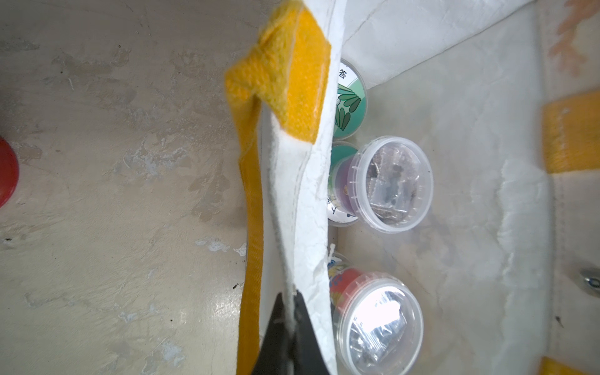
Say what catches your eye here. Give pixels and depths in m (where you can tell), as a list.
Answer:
- yellow strap [250,194]
- red-labelled tub [380,324]: 0.164 m
- clear tub [392,183]
- green lid [349,100]: 0.210 m

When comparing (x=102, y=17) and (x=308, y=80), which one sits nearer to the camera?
(x=308, y=80)

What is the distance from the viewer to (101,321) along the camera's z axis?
229 millimetres

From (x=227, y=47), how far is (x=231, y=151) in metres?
0.127

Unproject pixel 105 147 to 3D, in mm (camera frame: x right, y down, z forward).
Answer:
(-209, -37, 236)

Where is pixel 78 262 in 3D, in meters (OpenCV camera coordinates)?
(-0.230, 0.081, 0.226)

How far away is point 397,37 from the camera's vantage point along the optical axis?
151mm

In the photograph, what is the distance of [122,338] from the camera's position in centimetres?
23.4

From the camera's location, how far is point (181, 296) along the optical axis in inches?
9.87

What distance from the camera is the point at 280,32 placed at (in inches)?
2.61

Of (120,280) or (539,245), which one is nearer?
(539,245)

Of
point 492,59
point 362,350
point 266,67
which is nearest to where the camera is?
point 266,67

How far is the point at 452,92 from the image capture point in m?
0.166

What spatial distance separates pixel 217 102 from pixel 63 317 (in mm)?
276

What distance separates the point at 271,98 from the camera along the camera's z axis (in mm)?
67

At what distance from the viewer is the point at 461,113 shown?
166 millimetres

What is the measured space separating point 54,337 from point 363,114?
1.274 feet

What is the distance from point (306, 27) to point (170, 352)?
0.329 metres
